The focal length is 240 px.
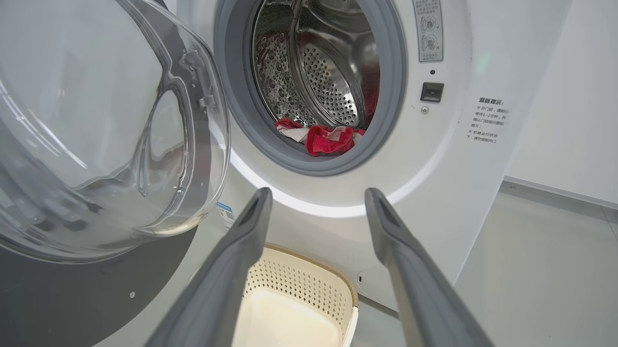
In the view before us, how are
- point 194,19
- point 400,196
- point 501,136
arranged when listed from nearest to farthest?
point 501,136 → point 400,196 → point 194,19

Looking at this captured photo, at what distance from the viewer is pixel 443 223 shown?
1.021 ft

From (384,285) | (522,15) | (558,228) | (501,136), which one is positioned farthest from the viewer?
(558,228)

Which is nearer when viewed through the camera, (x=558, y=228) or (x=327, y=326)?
(x=327, y=326)

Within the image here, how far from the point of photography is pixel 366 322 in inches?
18.74

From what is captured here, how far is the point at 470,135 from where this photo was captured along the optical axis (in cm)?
24.3

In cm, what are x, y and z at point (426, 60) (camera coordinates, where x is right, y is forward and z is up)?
(12.6, 24.6, 11.8)

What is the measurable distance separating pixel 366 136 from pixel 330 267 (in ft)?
0.82

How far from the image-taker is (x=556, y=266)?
0.55m

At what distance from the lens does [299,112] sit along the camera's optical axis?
701 millimetres

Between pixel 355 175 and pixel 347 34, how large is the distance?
0.44m

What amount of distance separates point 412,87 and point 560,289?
631 millimetres

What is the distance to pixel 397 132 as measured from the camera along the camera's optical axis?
0.988 feet

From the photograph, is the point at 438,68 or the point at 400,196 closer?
the point at 438,68

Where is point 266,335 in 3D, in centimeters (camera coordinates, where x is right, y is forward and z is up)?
(-8.0, 46.6, -32.6)

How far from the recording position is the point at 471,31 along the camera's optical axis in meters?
0.20

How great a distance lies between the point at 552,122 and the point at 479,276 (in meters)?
0.46

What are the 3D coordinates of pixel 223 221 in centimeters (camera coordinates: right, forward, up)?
(-23.2, 66.4, -13.8)

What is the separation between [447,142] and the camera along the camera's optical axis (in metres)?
0.26

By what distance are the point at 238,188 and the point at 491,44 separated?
479 millimetres

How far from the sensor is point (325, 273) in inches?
17.32

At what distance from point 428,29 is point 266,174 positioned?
0.35 meters

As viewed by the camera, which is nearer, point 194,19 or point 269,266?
point 194,19
